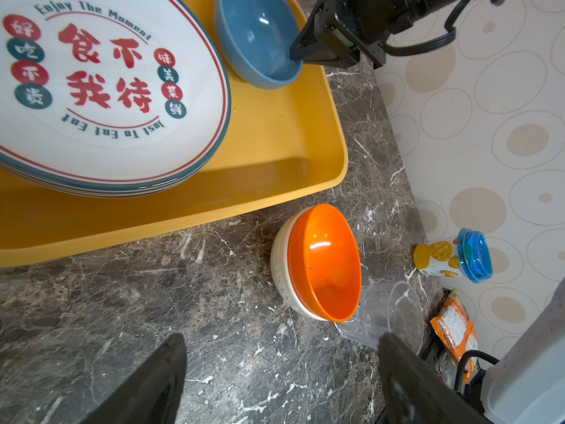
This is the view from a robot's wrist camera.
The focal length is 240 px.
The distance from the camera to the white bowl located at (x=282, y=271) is 9 inches.
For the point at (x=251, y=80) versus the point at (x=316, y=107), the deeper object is the point at (x=316, y=107).
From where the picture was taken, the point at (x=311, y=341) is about 12 inches away.
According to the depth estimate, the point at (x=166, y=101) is 9 inches from the camera.
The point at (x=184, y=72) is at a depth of 9 inches.
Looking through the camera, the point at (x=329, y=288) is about 11 inches away.
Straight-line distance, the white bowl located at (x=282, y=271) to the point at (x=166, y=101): 7 inches.
